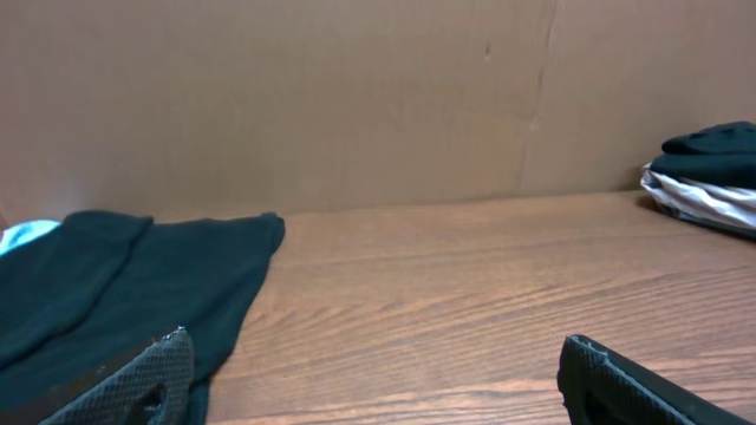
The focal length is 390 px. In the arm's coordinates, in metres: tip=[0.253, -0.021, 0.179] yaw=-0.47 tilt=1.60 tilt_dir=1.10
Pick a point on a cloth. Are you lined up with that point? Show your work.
Cloth: pixel (122, 278)
Going straight down, the gripper lands: below the picture
Offset right in the picture: about -0.289 m
Offset up in the picture: about 0.286 m
Picture right, in the arm's axes = (cos(yaw), sin(yaw)) = (cos(-0.47), sin(-0.47)) = (0.892, -0.453)
Picture up, in the arm's axes = (-sin(yaw), cos(yaw)) = (0.453, 0.892)
Move = offset right * picture right + offset up * picture up = -0.289 * (0.892, -0.453) + 0.286 * (0.453, 0.892) = (-0.128, 0.386) m
Goal = tip + move = (0.253, -0.021) + (-0.128, 0.386) = (0.125, 0.365) m
Distance to move = sqrt((-0.128)^2 + 0.386^2) = 0.407 m
Lined up (within 0.02 m)? 0.407 >= 0.02, so no
